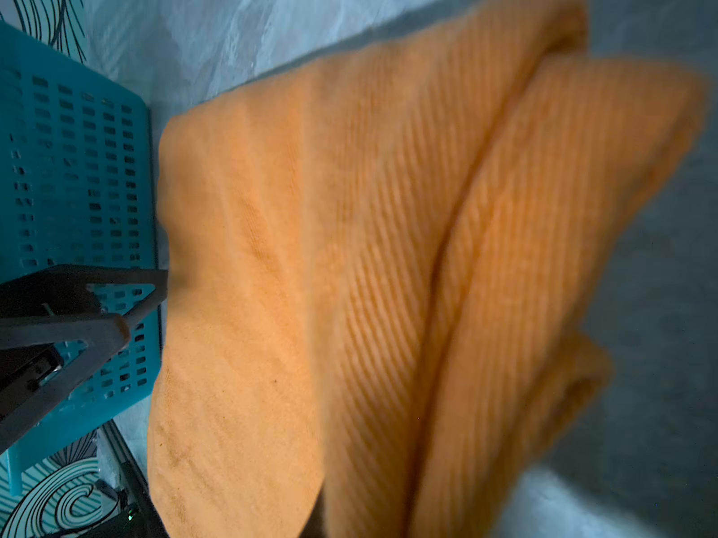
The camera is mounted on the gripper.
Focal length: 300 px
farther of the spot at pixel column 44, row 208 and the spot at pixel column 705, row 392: The spot at pixel column 44, row 208
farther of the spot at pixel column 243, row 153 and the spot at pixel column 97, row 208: The spot at pixel column 97, row 208
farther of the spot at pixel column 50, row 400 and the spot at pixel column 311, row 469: The spot at pixel column 50, row 400
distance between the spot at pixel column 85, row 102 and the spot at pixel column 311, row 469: 320 millimetres
